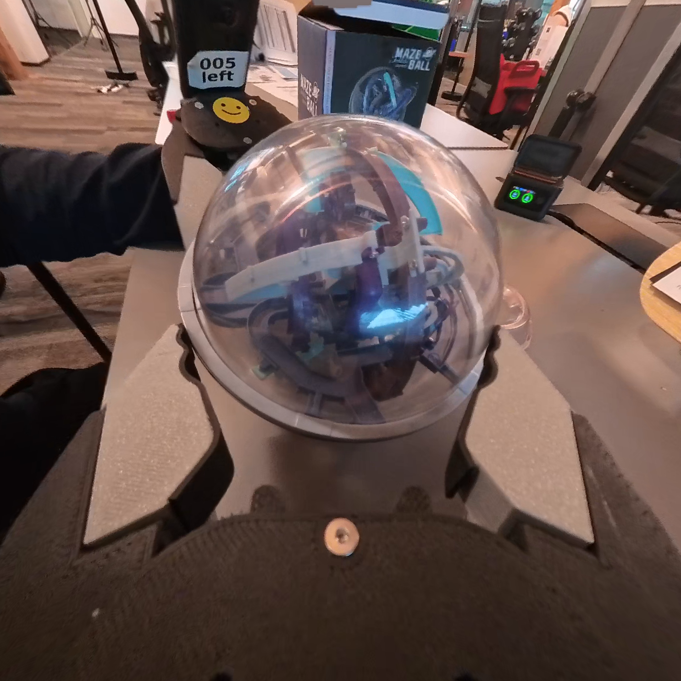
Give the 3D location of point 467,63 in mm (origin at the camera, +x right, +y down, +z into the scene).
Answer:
(2136, -4664, 4813)

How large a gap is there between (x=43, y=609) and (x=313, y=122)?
159 millimetres

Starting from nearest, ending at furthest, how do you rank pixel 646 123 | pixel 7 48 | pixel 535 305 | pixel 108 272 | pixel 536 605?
pixel 536 605
pixel 535 305
pixel 108 272
pixel 646 123
pixel 7 48

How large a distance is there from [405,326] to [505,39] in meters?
3.630

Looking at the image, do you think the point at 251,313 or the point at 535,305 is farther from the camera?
the point at 535,305

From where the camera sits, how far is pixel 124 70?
4.085 m

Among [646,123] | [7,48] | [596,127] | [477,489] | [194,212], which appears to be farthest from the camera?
[7,48]

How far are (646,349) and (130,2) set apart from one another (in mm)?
4369

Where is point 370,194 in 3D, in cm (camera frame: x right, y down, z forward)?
(1.1, -5.6, 10.9)

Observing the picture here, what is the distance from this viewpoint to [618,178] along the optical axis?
176.6cm

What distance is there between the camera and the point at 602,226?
1.464ft

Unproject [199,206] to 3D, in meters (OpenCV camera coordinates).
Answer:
(-0.090, -0.085, 0.183)

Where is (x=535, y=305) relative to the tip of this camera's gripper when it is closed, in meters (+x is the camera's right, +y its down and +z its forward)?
(0.206, -0.023, 0.148)

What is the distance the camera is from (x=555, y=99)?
26.62 inches

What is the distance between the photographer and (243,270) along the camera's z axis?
10.8 cm

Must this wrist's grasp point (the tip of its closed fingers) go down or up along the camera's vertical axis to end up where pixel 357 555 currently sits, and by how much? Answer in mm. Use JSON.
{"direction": "down", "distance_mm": 50}

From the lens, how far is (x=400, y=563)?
0.047 m

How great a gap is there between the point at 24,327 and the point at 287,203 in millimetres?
1580

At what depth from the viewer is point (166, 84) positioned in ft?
9.940

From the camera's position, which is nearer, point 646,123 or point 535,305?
point 535,305

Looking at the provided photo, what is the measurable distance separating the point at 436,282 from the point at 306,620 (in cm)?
10.2

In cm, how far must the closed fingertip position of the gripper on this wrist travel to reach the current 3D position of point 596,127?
82.9

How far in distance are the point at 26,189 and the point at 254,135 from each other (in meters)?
0.224

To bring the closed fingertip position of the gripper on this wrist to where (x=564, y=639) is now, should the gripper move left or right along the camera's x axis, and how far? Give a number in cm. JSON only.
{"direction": "right", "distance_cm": 3.1}

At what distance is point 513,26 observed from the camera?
233.8 cm

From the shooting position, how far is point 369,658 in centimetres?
3.8

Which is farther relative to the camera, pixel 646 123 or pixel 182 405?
pixel 646 123
